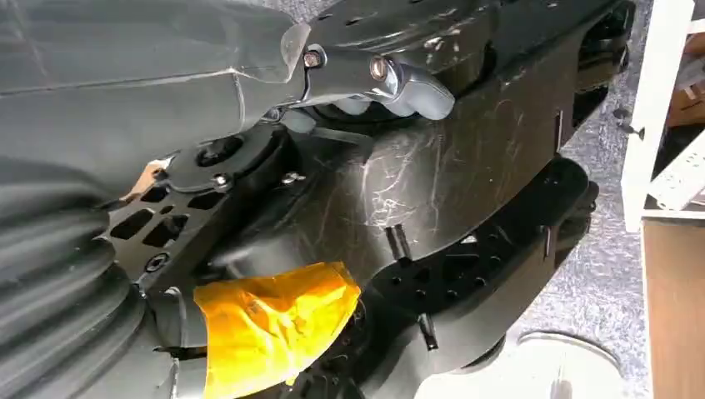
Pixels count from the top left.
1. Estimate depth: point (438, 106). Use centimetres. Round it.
about 16 cm
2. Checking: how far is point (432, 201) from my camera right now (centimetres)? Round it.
about 20 cm
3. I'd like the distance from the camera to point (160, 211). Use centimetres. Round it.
about 17 cm
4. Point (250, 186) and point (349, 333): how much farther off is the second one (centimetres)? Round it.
about 12 cm
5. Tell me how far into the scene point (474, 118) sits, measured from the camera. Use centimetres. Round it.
about 19 cm
